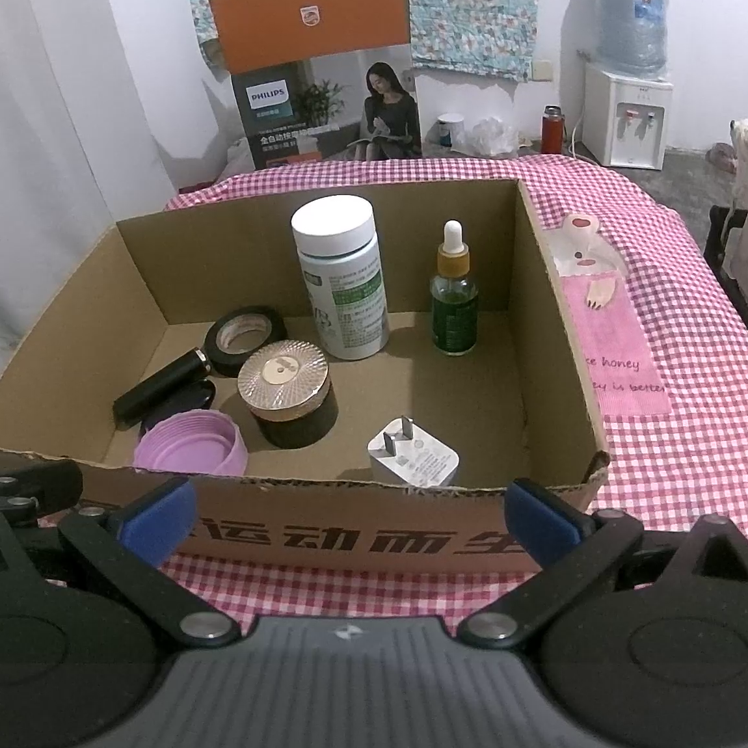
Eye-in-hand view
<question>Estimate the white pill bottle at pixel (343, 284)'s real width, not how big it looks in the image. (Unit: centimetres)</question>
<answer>5.3 cm</answer>
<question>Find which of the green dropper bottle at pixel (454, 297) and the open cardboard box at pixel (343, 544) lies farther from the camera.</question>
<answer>the green dropper bottle</answer>
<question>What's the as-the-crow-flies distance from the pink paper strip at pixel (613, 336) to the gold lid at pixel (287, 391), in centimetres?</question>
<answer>24.9 cm</answer>
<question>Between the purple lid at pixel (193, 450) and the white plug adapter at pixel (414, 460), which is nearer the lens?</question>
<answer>the white plug adapter</answer>
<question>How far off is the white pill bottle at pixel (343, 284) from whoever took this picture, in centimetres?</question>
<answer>31.2 cm</answer>
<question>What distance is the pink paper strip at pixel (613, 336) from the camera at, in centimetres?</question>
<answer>33.8 cm</answer>
